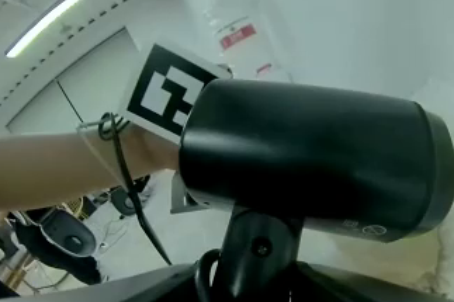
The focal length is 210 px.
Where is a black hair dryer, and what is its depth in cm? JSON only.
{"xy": [316, 159], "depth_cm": 8.7}
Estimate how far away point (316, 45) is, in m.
0.753
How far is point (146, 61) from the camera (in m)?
0.129
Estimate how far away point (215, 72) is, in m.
0.138
